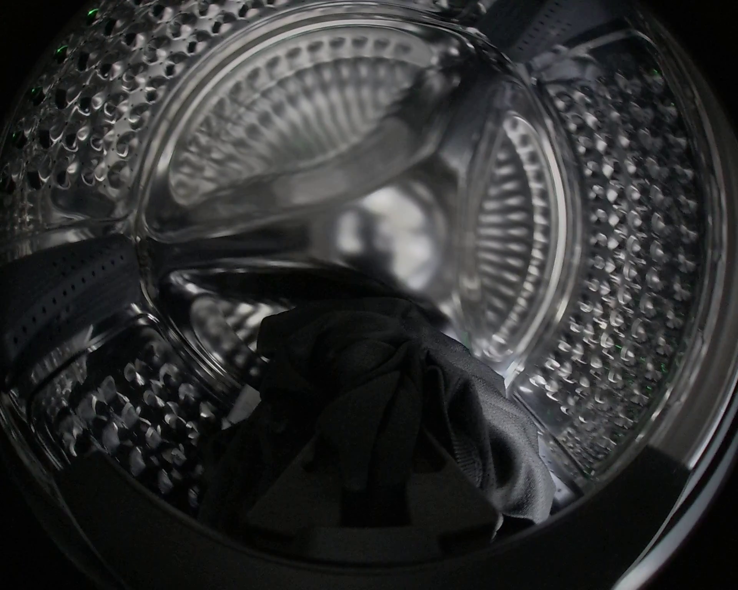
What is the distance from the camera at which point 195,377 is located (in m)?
0.167

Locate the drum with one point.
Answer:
(600, 230)

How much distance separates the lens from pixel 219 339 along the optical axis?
0.180 m

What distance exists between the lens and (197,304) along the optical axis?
16.3 centimetres

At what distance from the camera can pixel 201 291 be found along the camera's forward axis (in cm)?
16.0

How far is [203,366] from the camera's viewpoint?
0.177 m

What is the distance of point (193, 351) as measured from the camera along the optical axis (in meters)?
0.172

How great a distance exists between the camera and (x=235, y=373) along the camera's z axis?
0.629 feet

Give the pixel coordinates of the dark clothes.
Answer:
(385, 399)

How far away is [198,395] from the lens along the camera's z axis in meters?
0.162
